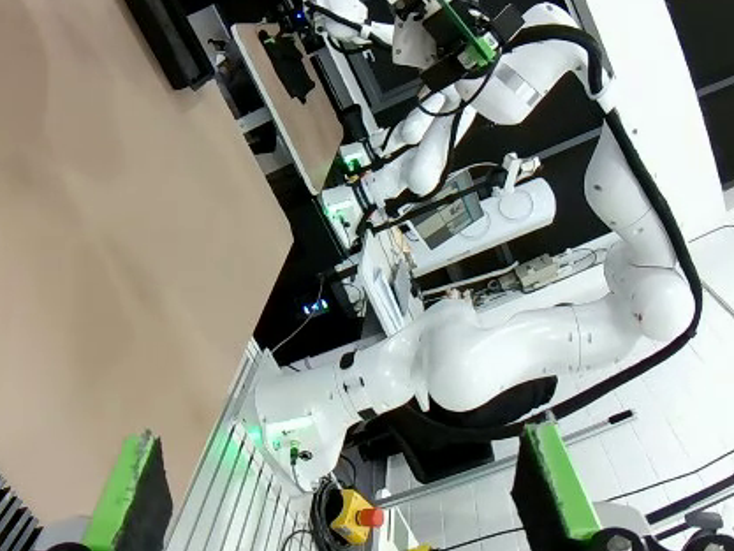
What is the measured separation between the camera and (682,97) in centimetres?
462.6

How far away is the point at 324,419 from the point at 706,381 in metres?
3.175

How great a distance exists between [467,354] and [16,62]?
74.1 cm

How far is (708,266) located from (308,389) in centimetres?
428.7

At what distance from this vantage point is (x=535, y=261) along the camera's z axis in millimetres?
5205

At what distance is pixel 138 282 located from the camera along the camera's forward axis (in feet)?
1.895

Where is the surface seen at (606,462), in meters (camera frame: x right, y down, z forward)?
(1.335, 1.037, 3.285)

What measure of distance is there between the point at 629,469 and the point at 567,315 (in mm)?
2578

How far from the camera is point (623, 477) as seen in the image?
10.203 feet

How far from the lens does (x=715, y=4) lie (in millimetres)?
4391

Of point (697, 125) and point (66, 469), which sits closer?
point (66, 469)

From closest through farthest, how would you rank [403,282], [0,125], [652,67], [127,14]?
[0,125] < [127,14] < [403,282] < [652,67]

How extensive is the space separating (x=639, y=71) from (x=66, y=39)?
191.67 inches

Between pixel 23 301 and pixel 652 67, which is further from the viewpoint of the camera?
pixel 652 67

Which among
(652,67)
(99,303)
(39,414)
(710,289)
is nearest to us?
(39,414)

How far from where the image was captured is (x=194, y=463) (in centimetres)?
54.8

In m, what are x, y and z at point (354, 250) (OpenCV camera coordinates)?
(-0.044, -0.089, 2.312)

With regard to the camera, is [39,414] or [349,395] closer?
[39,414]

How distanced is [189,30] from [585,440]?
10.886 ft

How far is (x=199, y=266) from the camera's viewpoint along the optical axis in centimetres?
72.3

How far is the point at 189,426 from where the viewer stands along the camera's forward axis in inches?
22.20

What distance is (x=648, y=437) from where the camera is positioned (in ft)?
10.739

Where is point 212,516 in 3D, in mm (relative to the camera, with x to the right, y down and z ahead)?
(-205, 323, 794)
